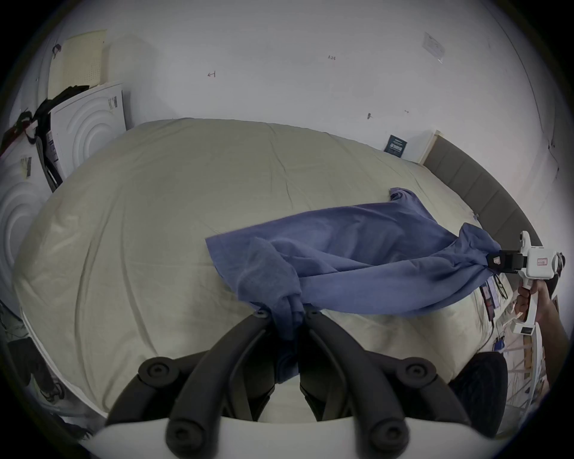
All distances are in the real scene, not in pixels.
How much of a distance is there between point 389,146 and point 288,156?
0.98m

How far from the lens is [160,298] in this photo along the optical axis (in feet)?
0.55

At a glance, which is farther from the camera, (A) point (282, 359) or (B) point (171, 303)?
(B) point (171, 303)

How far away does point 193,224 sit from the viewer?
0.26 metres

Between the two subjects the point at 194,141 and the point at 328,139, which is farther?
the point at 328,139

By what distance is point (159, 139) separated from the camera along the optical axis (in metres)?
0.48

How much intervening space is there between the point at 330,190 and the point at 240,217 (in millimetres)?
230

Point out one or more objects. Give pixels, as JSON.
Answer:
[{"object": "shirt", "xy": [356, 257]}]

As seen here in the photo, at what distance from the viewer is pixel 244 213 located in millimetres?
295

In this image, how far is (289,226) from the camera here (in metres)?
0.28

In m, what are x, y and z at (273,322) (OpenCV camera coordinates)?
(-0.008, 0.053, 0.088)

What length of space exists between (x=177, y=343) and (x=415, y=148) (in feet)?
5.28

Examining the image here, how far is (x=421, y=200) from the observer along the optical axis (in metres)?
0.52

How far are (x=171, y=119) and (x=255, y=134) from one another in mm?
616

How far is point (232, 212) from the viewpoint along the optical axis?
0.29 metres

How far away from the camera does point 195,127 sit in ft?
1.96

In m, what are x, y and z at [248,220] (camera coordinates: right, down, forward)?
(-0.066, -0.017, 0.284)

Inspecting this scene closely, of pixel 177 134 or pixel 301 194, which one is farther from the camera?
pixel 177 134
